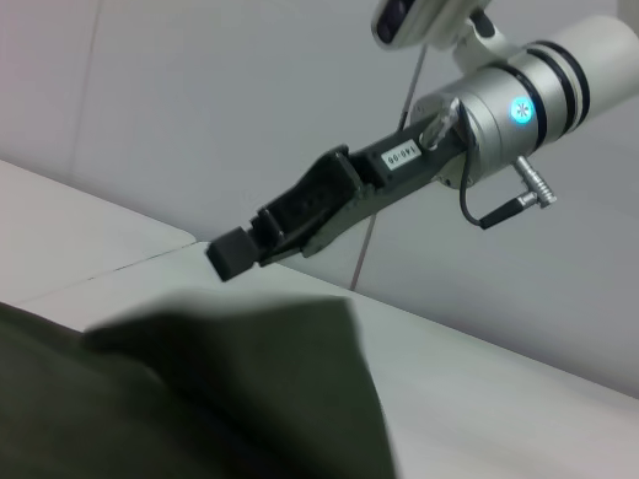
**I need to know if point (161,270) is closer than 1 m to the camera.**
yes

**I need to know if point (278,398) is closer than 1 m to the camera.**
yes

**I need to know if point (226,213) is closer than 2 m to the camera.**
yes

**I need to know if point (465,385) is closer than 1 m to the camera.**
yes

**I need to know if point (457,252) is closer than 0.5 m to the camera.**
no

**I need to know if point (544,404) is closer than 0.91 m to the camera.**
yes

